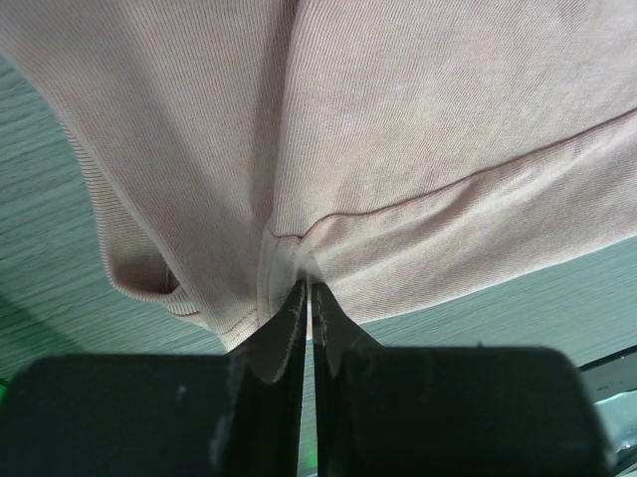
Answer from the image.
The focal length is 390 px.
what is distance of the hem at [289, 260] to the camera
about 0.124 meters

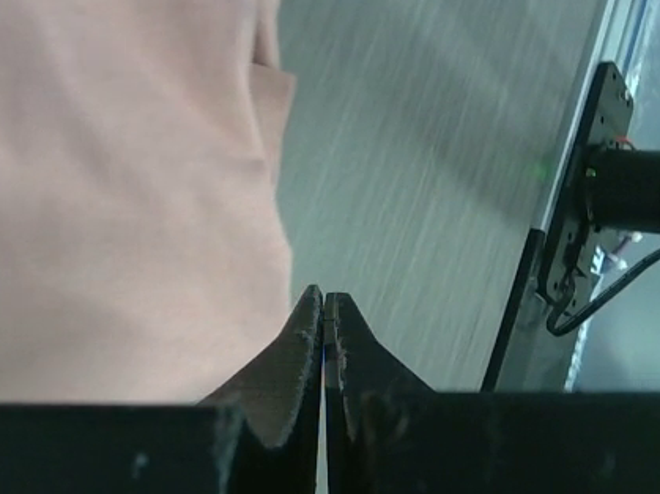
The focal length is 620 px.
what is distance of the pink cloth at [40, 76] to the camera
about 0.157 meters

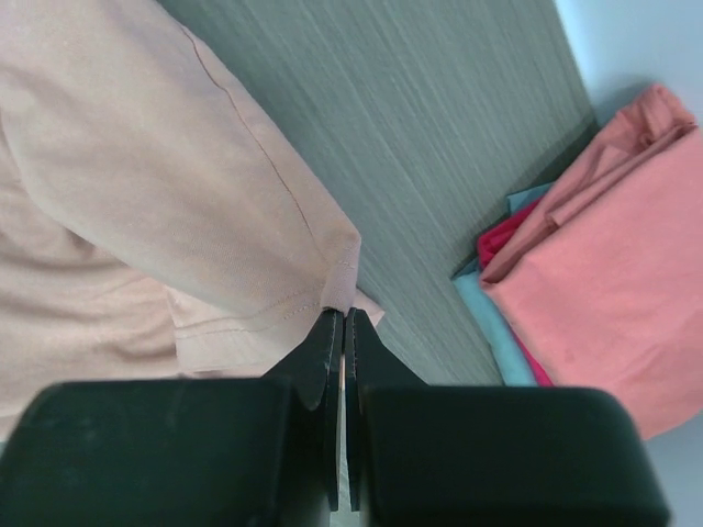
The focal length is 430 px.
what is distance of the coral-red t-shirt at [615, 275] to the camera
about 0.363 meters

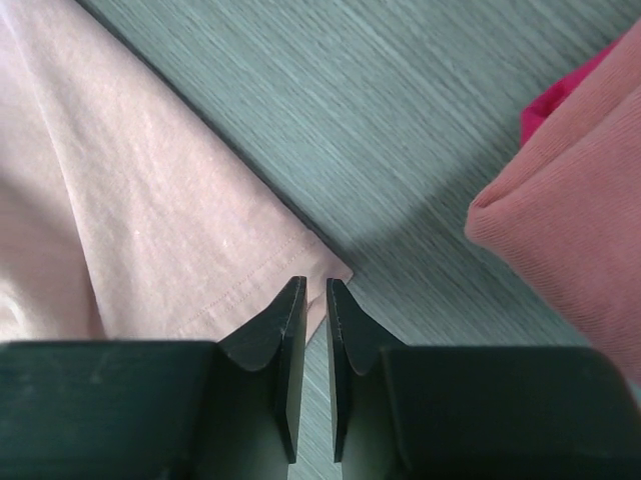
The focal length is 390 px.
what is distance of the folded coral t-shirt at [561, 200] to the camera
about 0.076 meters

